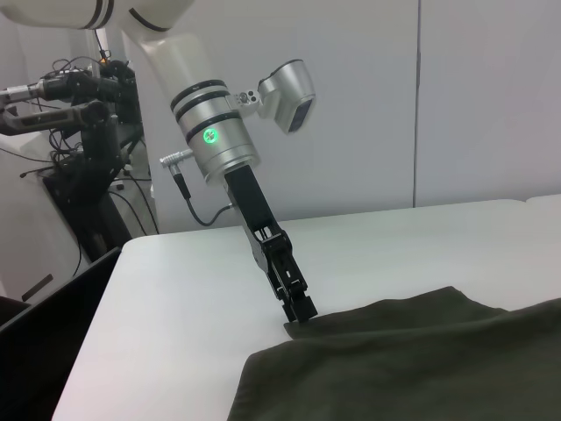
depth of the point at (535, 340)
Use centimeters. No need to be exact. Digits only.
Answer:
45
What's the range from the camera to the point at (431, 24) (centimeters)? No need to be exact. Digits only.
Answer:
74
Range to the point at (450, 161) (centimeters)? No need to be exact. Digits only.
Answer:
82
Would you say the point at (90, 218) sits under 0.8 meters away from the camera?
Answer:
No.
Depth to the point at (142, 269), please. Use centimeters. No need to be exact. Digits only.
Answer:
65
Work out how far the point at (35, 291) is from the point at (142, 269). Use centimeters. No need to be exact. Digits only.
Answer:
121
